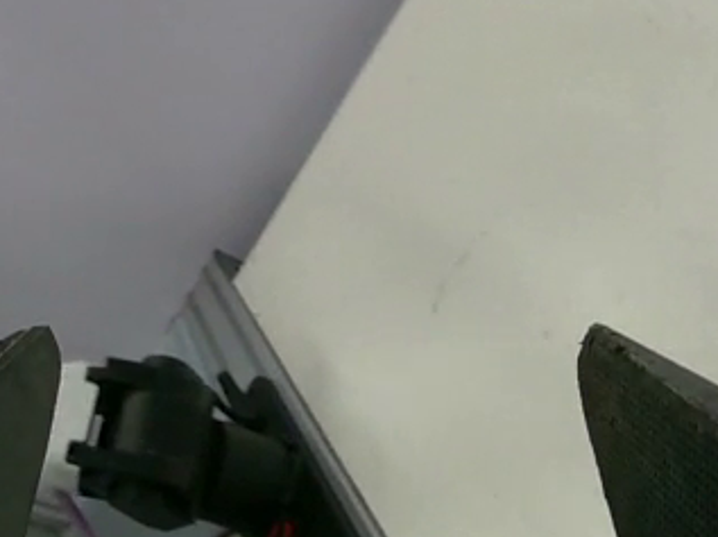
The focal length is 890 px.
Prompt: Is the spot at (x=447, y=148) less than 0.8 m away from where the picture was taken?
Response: Yes

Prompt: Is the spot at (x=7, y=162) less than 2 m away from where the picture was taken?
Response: Yes

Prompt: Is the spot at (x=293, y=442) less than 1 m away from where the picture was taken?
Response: Yes

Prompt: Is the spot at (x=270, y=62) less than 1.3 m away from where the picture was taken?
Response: Yes

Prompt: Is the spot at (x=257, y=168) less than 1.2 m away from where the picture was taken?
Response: Yes

